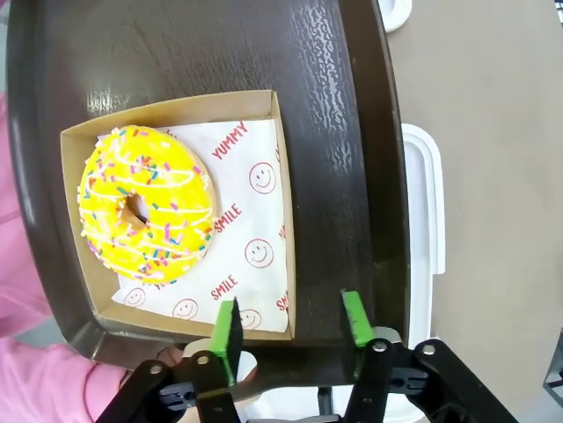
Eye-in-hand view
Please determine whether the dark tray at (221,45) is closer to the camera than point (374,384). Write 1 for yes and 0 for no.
0
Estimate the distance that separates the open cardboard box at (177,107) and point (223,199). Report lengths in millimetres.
54 mm.
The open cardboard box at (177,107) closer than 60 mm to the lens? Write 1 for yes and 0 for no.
0
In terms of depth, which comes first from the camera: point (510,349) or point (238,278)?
Point (238,278).
